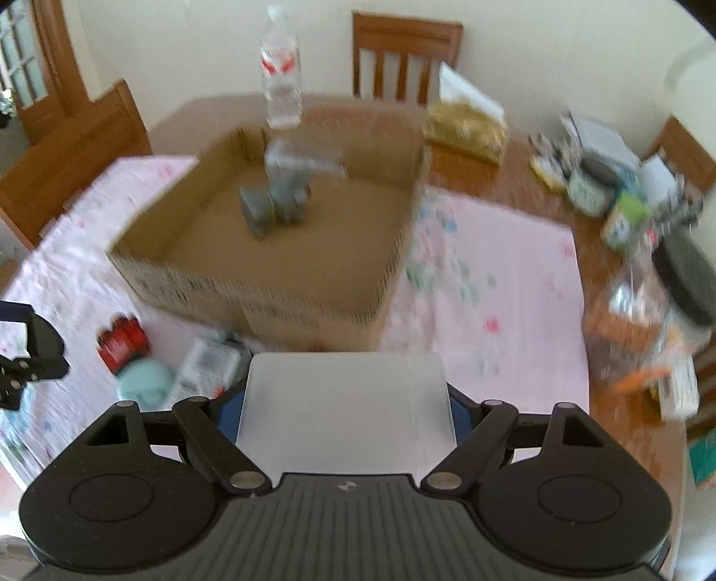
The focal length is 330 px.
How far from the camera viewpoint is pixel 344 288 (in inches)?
11.71

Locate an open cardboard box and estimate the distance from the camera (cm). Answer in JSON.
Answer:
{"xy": [170, 268], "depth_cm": 22.8}

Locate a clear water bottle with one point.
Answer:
[281,67]

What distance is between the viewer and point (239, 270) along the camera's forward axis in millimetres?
311

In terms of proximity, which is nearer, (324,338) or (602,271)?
(324,338)

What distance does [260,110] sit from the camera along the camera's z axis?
0.56 meters

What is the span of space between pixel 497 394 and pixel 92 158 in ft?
2.61

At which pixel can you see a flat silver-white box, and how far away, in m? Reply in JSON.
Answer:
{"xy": [345, 411], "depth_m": 0.114}

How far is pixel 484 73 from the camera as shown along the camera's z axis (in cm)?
92.1

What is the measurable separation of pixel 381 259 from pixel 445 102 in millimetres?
335

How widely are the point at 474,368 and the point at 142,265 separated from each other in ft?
0.95

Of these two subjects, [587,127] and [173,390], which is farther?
[587,127]

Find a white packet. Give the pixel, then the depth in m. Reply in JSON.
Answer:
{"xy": [210, 360], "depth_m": 0.251}

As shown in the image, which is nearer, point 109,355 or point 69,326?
point 109,355

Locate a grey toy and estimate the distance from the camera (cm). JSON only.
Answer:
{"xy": [273, 201], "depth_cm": 30.9}

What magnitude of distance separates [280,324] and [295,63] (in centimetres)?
43.9

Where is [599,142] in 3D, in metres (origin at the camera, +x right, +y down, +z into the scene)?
(0.841, -0.549, 0.768)

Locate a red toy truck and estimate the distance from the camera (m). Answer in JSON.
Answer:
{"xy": [121, 342], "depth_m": 0.250}

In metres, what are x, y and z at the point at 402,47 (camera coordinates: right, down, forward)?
(0.192, -0.898, 0.884)

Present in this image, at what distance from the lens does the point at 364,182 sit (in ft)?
1.29

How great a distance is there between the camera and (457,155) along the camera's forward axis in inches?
18.10

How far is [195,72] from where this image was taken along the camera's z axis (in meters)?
1.14

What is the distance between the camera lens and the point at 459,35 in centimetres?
79.5
